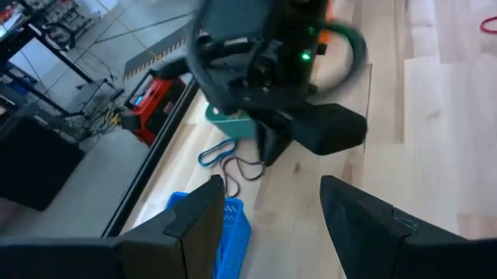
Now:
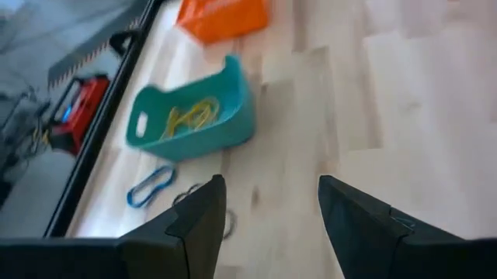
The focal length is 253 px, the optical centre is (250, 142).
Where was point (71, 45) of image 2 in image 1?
[148, 42]
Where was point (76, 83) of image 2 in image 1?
[150, 75]
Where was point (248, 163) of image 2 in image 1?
[295, 144]
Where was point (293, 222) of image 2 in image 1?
hidden
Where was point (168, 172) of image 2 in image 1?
[232, 144]
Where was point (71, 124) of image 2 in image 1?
[141, 109]
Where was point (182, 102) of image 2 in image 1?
hidden
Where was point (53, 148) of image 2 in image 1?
[123, 127]
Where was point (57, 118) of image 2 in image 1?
[131, 102]
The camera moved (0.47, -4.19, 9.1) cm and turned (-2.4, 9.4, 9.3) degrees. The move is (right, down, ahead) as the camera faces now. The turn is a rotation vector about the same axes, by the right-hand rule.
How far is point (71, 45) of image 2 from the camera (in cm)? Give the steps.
Same point in image 1: (148, 42)
Lens distortion: small
Corrected for the turn = (148, 42) rotated by (2.4, -9.4, -9.3) degrees = (76, 43)
Shift in x = 76 - 71 = 5 px, too small to triangulate
Depth by eye ≈ 303.6 cm
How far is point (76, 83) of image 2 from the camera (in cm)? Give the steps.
Same point in image 1: (150, 75)
Lens distortion: small
Corrected for the turn = (150, 75) rotated by (2.4, -9.4, -9.3) degrees = (85, 79)
Shift in x = 85 - 76 = 9 px, too small to triangulate
Depth by eye ≈ 151.9 cm
